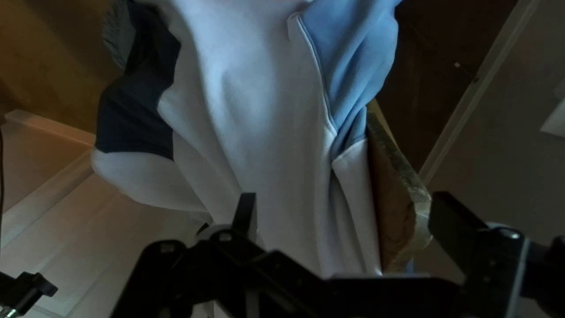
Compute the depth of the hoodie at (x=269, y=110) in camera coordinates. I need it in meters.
0.37 m

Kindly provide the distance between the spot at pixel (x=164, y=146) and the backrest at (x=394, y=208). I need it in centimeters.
45 cm

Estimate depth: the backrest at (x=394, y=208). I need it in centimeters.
22 cm

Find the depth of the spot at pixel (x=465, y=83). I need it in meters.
1.00 m

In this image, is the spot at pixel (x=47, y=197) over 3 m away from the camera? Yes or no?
no

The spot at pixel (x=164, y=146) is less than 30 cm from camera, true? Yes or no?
no

